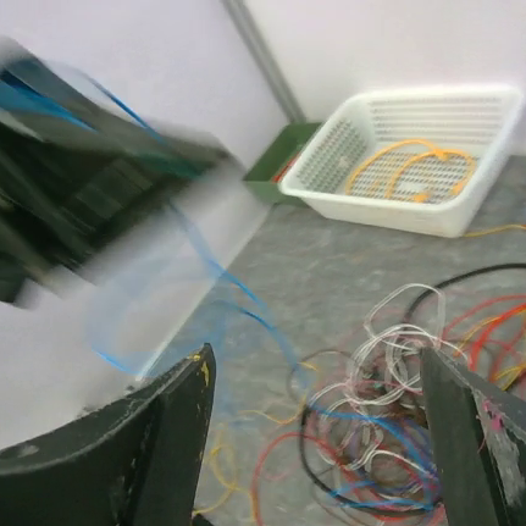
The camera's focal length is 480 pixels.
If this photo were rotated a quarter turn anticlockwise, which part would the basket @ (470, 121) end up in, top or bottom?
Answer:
top
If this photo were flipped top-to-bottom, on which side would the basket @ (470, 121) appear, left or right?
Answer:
right
